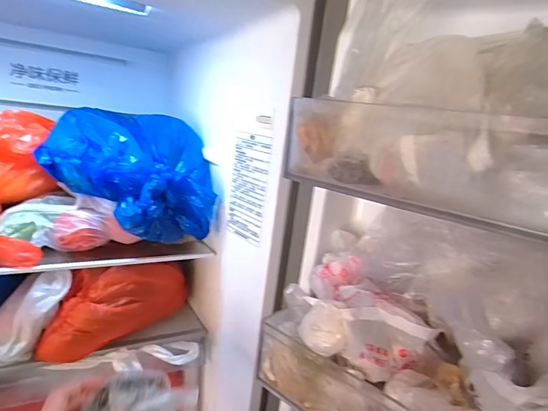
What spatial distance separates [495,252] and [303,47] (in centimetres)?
29.9

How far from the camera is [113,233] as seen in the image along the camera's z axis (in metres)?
0.55

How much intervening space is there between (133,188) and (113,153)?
5.2 centimetres

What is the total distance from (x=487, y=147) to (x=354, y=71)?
4.52 inches

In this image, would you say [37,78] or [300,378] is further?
[37,78]

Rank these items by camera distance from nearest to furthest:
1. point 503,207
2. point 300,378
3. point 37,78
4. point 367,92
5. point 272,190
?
point 503,207 → point 367,92 → point 300,378 → point 272,190 → point 37,78

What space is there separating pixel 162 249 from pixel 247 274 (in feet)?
0.55

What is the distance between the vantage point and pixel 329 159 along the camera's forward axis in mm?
260

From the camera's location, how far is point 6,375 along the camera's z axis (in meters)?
0.49

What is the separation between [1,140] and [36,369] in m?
0.31

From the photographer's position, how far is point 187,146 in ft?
1.96

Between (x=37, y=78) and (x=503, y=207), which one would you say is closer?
(x=503, y=207)

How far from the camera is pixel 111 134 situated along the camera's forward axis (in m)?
0.51

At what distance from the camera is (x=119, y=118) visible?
0.64m

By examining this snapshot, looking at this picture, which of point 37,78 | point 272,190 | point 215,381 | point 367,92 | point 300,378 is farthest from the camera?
point 37,78

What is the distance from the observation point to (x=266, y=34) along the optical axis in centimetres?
46.3

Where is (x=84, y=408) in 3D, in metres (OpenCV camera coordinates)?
(-0.193, 0.206, 0.388)

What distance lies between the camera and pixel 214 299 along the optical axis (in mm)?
607

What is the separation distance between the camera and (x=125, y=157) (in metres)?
0.51

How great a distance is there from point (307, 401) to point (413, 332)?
9.8cm

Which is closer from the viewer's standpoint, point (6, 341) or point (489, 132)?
point (489, 132)

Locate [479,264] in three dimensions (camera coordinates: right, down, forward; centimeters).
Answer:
(13.4, 3.9, 25.0)

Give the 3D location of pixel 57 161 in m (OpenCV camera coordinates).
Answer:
(-0.294, -0.060, 0.519)
